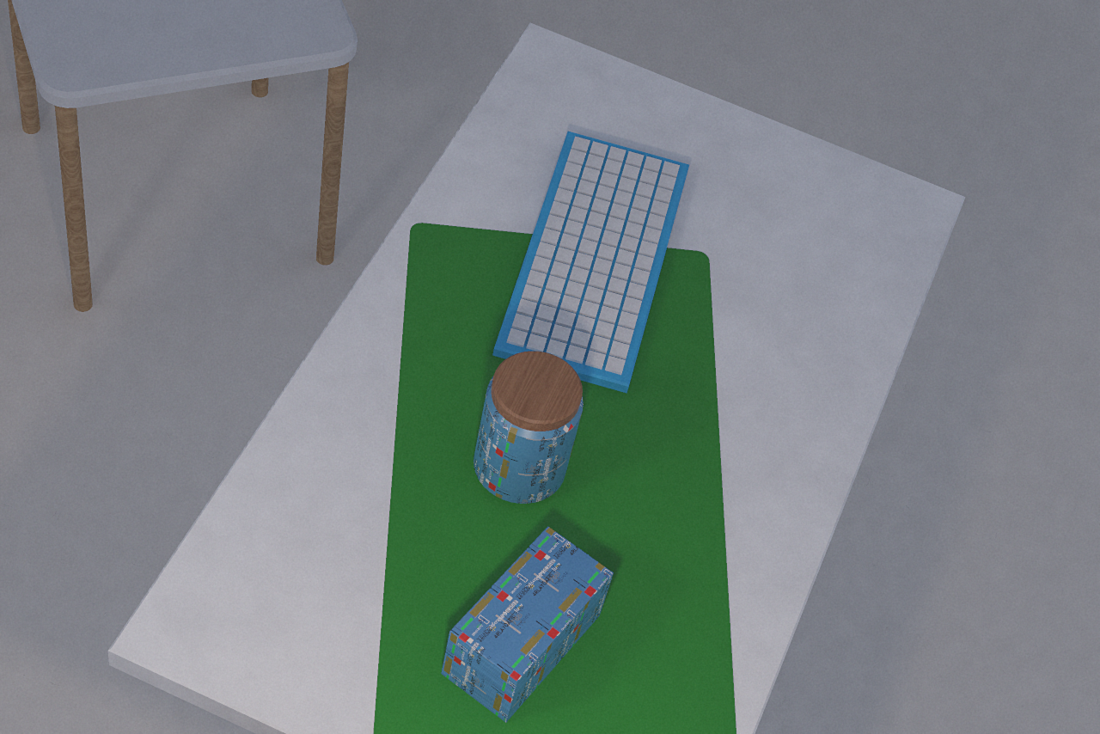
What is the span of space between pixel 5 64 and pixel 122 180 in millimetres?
325

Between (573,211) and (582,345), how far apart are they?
0.168m

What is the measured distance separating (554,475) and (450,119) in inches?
64.56

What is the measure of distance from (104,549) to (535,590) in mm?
1223

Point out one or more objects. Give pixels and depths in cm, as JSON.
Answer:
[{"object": "box", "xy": [526, 623], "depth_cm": 148.7}]

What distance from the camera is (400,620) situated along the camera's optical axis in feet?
5.100

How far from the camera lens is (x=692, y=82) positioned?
3.304m

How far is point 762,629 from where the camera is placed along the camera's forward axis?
1.601 meters

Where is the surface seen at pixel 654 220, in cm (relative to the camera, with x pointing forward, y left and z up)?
(184.8, -10.4, 14.6)

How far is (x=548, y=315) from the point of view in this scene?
1.755 metres

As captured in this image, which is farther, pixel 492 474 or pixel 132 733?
pixel 132 733

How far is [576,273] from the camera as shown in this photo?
1.791m

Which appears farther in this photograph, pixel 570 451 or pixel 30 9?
pixel 30 9

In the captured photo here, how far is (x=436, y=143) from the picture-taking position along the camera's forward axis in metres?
3.124

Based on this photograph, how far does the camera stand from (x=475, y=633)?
1.474m

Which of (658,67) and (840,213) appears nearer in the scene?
(840,213)

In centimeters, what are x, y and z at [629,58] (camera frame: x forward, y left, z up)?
(332.0, -14.2, 55.1)

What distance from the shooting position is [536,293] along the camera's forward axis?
1.769 metres
